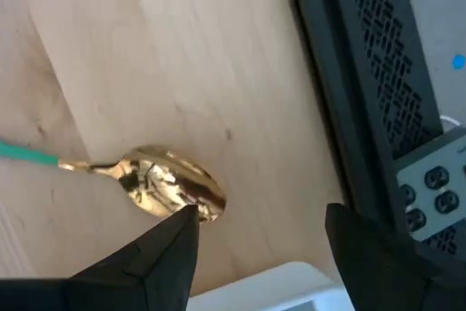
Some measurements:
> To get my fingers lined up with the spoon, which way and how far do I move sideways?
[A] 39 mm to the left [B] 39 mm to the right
[A]
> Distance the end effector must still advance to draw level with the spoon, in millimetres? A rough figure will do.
19 mm
